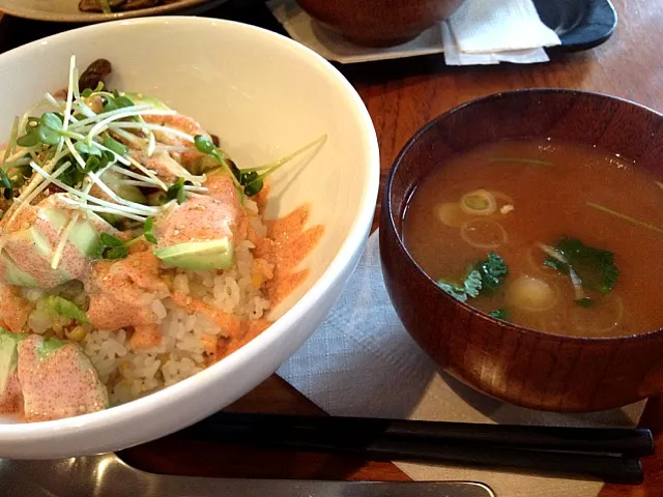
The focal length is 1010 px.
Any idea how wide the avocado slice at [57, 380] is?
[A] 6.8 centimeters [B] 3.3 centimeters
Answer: [B]
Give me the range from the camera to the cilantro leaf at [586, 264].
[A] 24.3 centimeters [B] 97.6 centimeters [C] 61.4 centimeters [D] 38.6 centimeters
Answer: [D]
